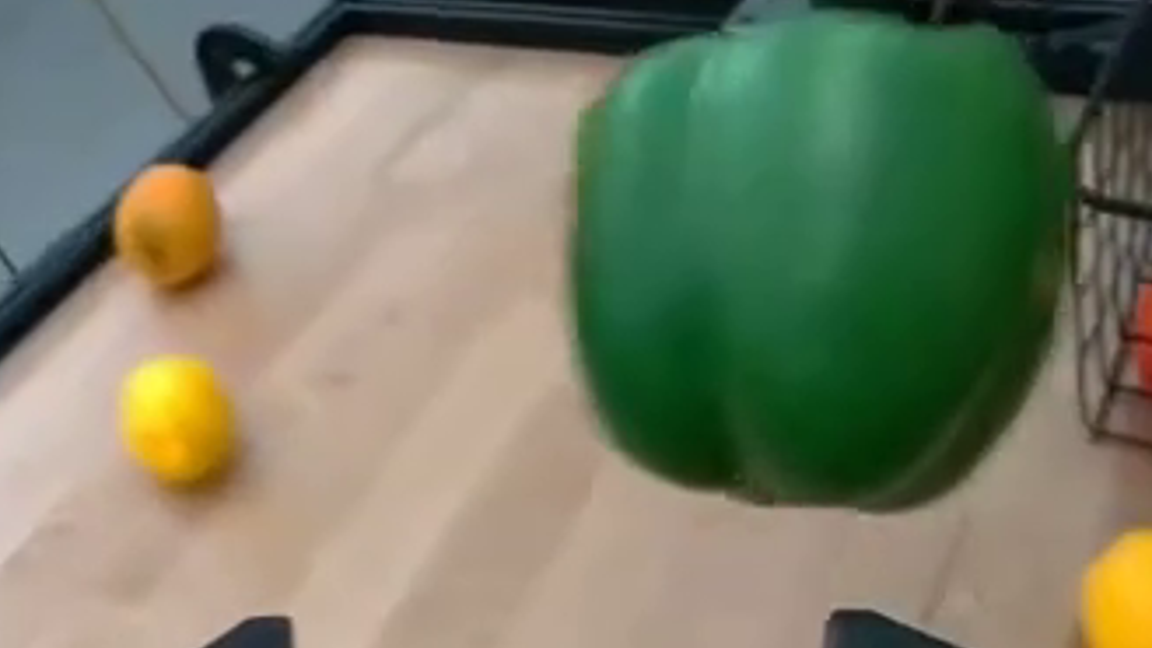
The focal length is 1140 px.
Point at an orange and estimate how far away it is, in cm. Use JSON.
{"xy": [169, 204], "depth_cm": 61.7}
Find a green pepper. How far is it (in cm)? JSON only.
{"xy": [824, 162], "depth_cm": 15.5}
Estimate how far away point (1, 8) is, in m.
3.43
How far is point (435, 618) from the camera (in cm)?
45.5
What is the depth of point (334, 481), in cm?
52.0
